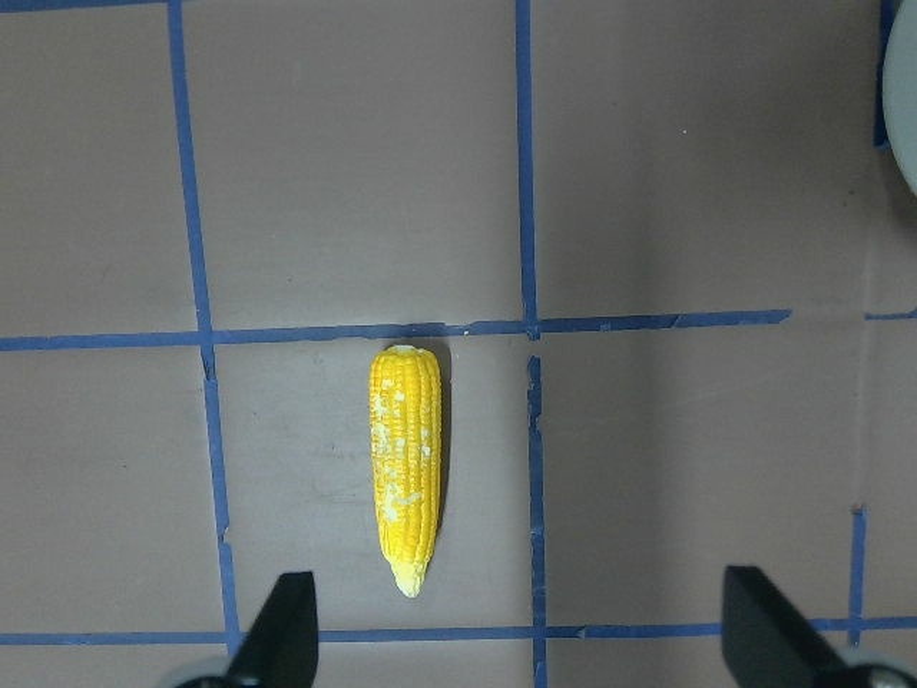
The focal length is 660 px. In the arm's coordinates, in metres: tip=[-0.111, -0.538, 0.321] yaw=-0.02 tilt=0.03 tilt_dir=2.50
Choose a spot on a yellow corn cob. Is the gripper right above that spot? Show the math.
Yellow corn cob: pixel (406, 404)
Going straight down, the gripper lands at: (493, 381)
Gap right in the picture ≈ -0.058 m
Gap up in the picture ≈ -0.007 m
Picture right, in the arm's axes = (cos(yaw), sin(yaw)) = (cos(-0.02), sin(-0.02)) = (1.000, -0.020)
Picture up, in the arm's axes = (-sin(yaw), cos(yaw)) = (0.020, 1.000)
Move = gap right · picture right + gap up · picture up = -0.058 · (1.000, -0.020) + (-0.007) · (0.020, 1.000) = (-0.058, -0.006) m
Target = tip + move = (-0.111, -0.538) + (-0.058, -0.006) = (-0.169, -0.544) m
Length of the move = √((-0.058)² + (-0.006)²) = 0.058 m
Lined up (within 0.02 m)? 0.058 ≥ 0.02, so no
